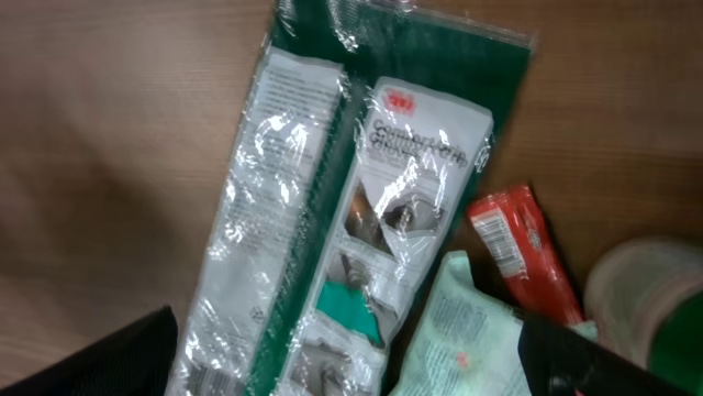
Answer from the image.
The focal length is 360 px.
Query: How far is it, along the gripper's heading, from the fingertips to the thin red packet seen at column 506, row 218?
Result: 9.1cm
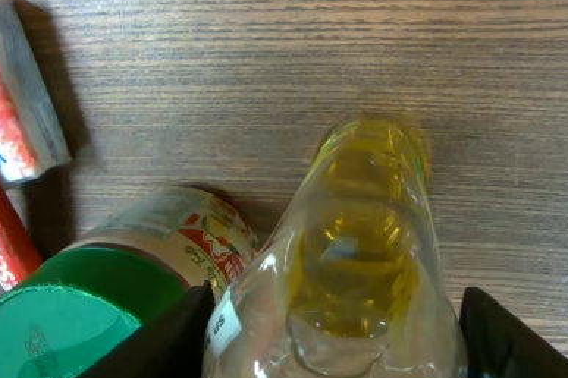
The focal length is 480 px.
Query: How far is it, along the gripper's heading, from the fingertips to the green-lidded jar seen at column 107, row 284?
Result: 3.0cm
